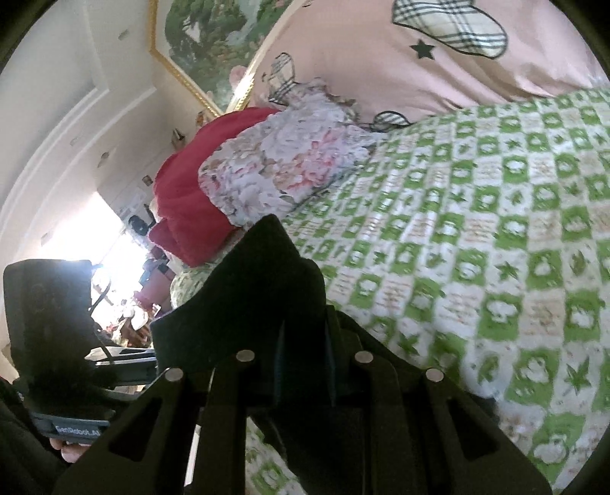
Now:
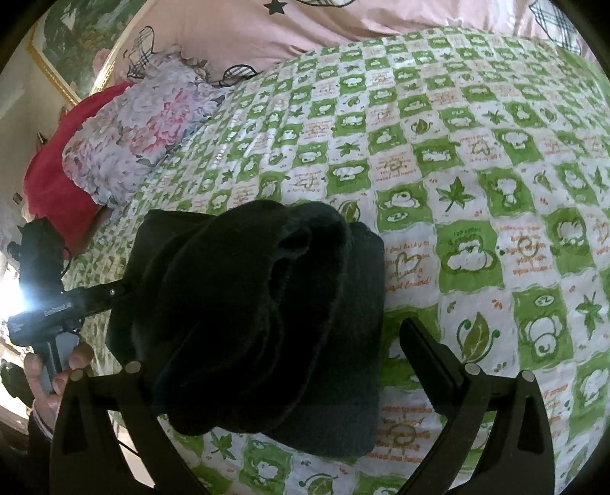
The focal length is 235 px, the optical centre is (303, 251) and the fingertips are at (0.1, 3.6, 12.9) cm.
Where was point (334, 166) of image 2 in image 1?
[490, 295]
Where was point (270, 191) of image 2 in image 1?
[423, 305]
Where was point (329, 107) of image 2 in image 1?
[492, 199]
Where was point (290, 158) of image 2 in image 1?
[449, 266]
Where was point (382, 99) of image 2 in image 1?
[545, 202]
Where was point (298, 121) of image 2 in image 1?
[459, 210]
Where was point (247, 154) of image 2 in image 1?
[403, 238]
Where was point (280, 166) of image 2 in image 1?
[437, 273]
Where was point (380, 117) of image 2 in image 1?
[542, 232]
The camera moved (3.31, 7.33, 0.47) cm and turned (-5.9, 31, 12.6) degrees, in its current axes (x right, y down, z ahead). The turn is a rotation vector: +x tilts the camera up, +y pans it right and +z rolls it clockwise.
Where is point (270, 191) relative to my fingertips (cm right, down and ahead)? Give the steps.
Match in image 1: (423, 305)
Lens distortion: large, but it mostly cancels out here
Without the rotation = (423, 305) rotated by (5.9, -31, -12.6) degrees = (292, 264)
Shift in y = 264 − 191 = 73 px
Pixels from centre = 264 − 251 = 13 px
Depth = (focal length × move down − pixels from centre × move ahead) / shift = (235 × 7.33 − 13 × 0.47) / 73 = (1722.55 − 6.11) / 73 = 1716.44 / 73 = 23.5 cm
Right of the camera = (x − centre x) × depth / focal length = (270 − 303) × 23.5 / 235 = -3.3 cm
Down from the camera = (y − centre y) × depth / focal length = (191 − 251) × 23.5 / 235 = -6.0 cm
Offset = (right, down, depth) − fingertips = (-3.3, -6.0, 23.5) − (0.1, 3.6, 12.9) = (-3.4, -9.6, 10.6) cm
Between the fingers? no
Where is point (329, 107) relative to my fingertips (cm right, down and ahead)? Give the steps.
Match in image 1: (492, 199)
Lens distortion: too large to triangulate
Depth ≈ 26.9 cm
Right of the camera ≈ 3.5 cm
Down from the camera ≈ -19.2 cm
Offset = (right, down, depth) − fingertips = (3.5, -19.2, 26.9) − (0.1, 3.6, 12.9) = (3.4, -22.8, 14.0) cm
Between the fingers? no
